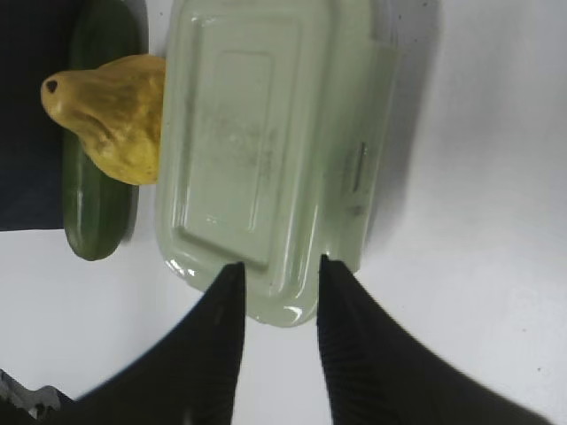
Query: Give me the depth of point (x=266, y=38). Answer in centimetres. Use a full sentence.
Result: The camera sees point (x=266, y=38) at a depth of 17.3 centimeters.
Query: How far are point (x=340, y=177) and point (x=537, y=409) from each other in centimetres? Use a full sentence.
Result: A string stretched from point (x=340, y=177) to point (x=537, y=409) would measure 12.6 centimeters.
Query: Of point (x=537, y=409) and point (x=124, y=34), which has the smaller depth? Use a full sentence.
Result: In the comparison between point (x=537, y=409) and point (x=124, y=34), the closer to the camera is point (x=537, y=409).
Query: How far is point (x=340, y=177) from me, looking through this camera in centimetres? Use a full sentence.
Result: Point (x=340, y=177) sits 16.1 centimeters from the camera.
